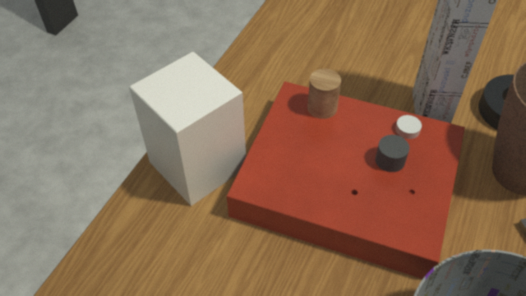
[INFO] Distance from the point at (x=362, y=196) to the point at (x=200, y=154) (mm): 136 millimeters
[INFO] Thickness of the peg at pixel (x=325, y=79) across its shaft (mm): 27 millimeters
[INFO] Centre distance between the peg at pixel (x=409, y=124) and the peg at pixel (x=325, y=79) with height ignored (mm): 79 millimeters
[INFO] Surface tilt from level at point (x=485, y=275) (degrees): 86°
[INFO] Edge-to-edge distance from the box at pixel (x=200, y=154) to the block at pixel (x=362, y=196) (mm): 5 millimeters
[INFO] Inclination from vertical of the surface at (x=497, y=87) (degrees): 90°
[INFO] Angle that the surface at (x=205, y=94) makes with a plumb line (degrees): 90°
